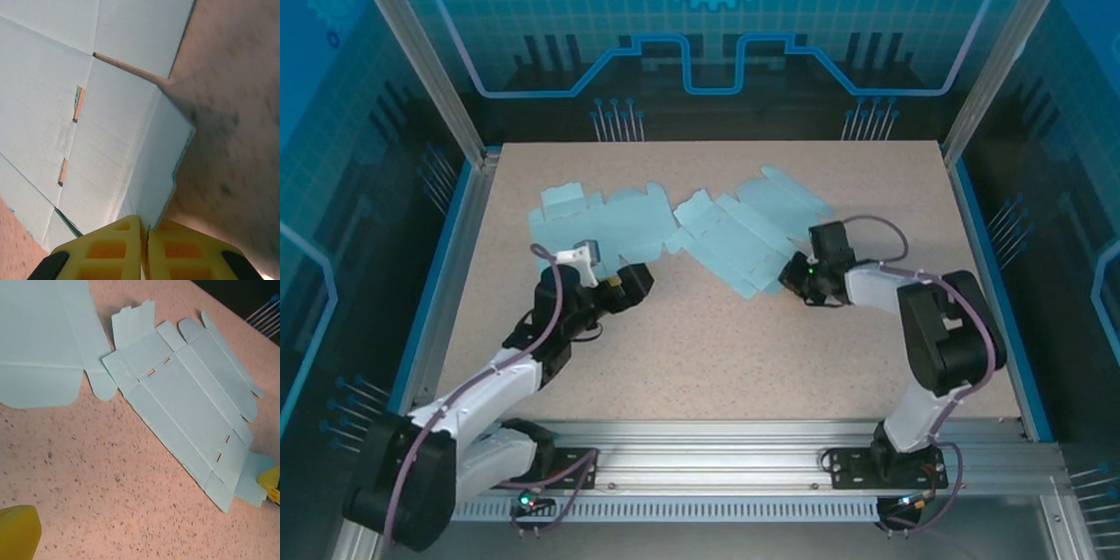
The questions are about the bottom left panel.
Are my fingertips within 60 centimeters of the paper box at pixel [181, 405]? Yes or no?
Yes.
